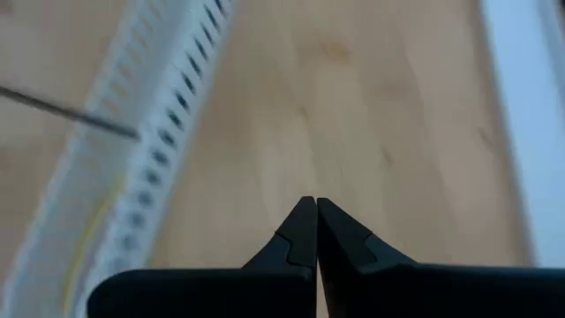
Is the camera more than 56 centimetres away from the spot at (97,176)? No
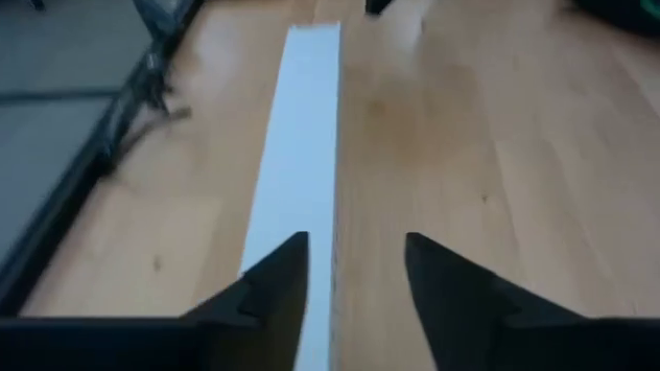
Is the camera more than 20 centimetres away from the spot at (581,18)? Yes
